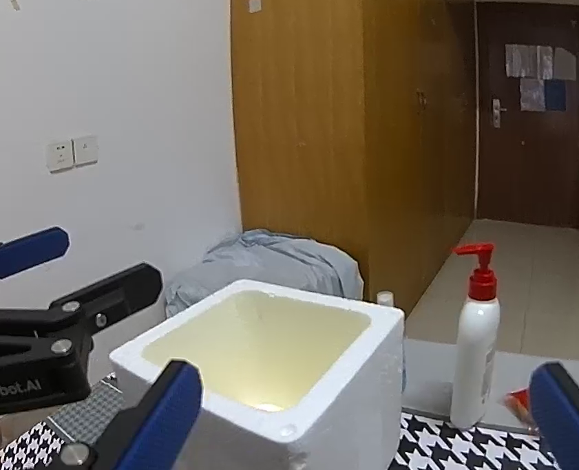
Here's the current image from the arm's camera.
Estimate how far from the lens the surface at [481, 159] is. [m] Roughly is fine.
~3.52m.
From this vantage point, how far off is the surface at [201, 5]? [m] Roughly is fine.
~1.45m.
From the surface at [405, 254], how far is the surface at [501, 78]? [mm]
~2308mm.
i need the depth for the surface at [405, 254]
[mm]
~1981mm.
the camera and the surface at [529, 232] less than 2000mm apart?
No.
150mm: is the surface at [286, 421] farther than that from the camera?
Yes.
